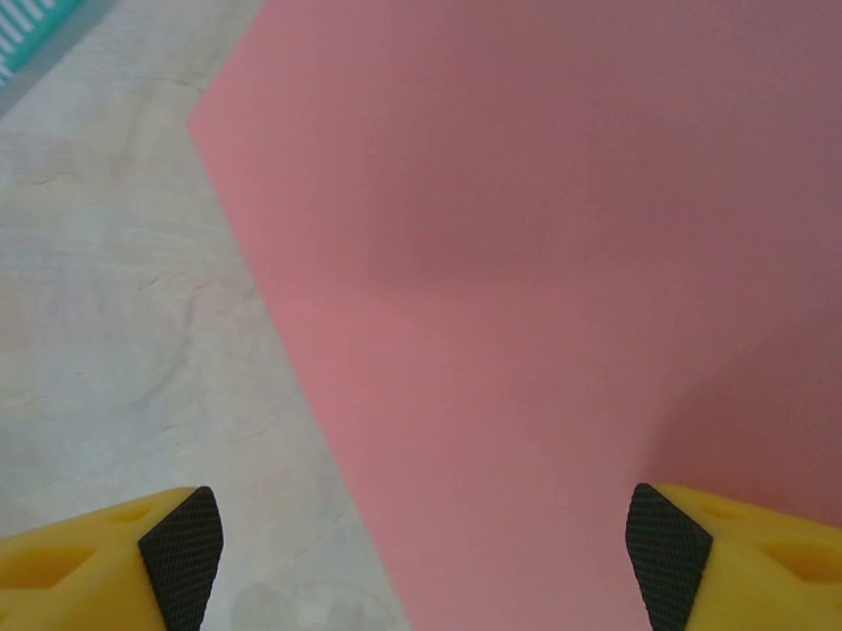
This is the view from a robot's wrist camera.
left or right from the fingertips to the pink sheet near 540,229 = Right
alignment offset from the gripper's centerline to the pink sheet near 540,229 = 0.9 in right; 1.7 in up
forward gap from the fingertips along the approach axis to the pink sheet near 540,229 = 1.3 in
